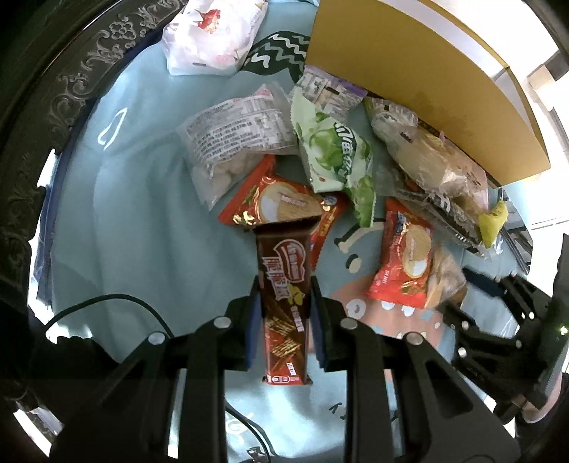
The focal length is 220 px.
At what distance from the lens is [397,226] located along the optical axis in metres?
0.168

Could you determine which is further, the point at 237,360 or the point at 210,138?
the point at 210,138

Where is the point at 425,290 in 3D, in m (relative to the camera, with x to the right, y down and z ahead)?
(0.128, 0.056, 0.163)

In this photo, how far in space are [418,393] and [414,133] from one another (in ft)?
0.650

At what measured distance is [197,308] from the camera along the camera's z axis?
0.160 meters

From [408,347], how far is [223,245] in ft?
0.483

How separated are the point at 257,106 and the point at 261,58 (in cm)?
11.6

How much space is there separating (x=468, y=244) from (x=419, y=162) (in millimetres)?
114

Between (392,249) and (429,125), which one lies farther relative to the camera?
(429,125)

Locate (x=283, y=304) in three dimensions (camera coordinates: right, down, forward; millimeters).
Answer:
(0, 38, 104)

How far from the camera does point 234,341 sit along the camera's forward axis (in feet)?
0.233

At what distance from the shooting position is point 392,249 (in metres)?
0.164

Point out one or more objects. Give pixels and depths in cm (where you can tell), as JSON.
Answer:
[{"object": "black cable", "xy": [119, 296]}, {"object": "yellow box", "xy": [420, 74], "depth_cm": 13.5}, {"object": "long brown chocolate wafer bar", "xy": [282, 281], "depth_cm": 10.2}, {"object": "white bag", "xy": [213, 32]}, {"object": "clear white pack", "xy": [234, 139]}, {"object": "dark ornate rail", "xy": [42, 106]}]

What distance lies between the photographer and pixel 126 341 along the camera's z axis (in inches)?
5.64

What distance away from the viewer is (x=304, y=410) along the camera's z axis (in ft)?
0.503

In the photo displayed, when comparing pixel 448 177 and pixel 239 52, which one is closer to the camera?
pixel 448 177

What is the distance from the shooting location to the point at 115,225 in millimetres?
159

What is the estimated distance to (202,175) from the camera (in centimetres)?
15.5
